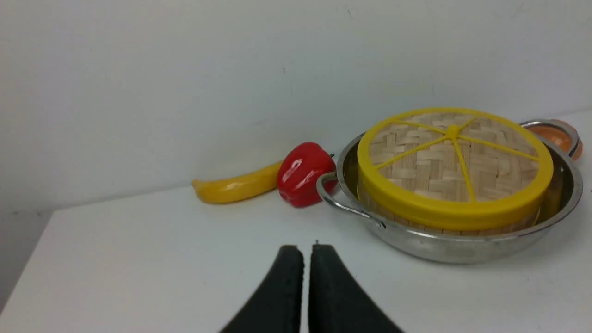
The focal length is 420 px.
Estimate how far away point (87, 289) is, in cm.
50.7
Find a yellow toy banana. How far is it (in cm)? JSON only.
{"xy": [231, 190], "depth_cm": 60.5}
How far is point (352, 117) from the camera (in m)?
0.66
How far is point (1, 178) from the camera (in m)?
0.61
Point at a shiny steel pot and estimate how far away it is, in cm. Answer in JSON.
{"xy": [440, 248], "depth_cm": 43.4}
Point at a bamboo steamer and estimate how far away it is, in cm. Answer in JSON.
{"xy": [455, 167], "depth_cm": 46.5}
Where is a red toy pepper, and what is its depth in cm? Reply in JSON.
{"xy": [309, 162], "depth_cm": 57.2}
